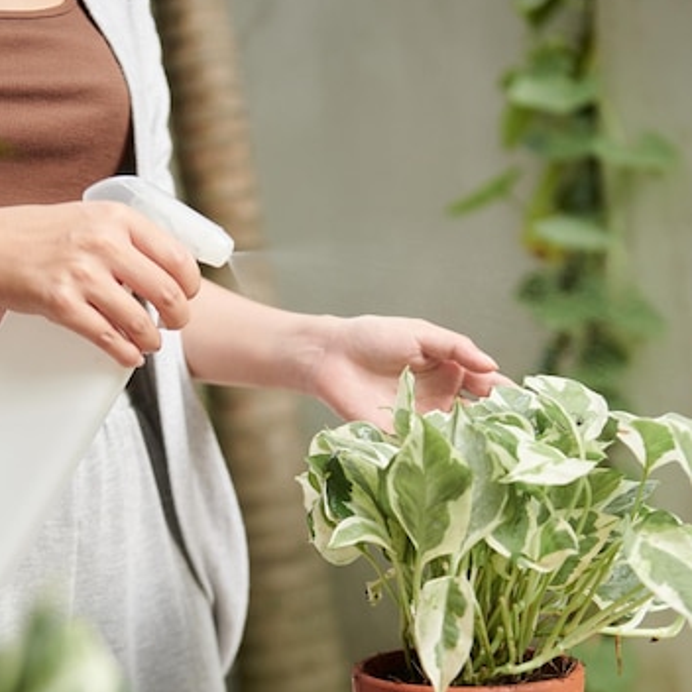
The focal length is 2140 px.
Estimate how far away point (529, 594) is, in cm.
118.4
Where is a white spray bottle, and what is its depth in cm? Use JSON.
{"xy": [24, 427], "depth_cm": 122.1}
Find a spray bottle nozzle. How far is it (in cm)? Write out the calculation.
Position in the image: (168, 217)
Opposite edges: (103, 179), (230, 252)
Size in pixels = sqrt((230 - 103)^2 + (252 - 179)^2) = 146 px
Real size: about 8.6 cm
Distance = focal length * real size / size in pixels = 2140 * 8.6 / 146 = 126.1 cm
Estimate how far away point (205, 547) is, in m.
1.549
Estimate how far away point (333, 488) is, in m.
1.217
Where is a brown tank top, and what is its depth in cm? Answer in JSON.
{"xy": [46, 109], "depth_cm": 142.0}
